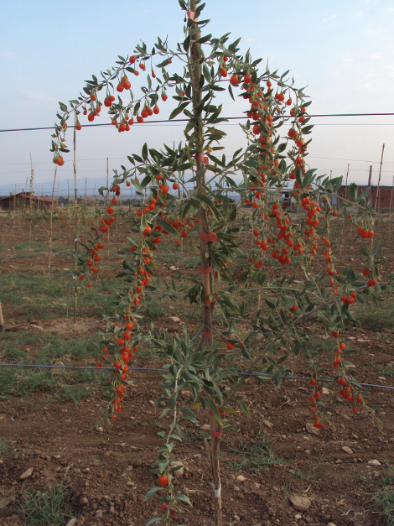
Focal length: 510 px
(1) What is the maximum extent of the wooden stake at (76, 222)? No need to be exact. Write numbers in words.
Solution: one hundred twenty-five centimetres
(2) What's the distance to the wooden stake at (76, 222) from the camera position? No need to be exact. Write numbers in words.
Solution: two hundred eighty-one centimetres
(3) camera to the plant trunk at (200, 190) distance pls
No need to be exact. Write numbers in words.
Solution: one hundred twenty-four centimetres
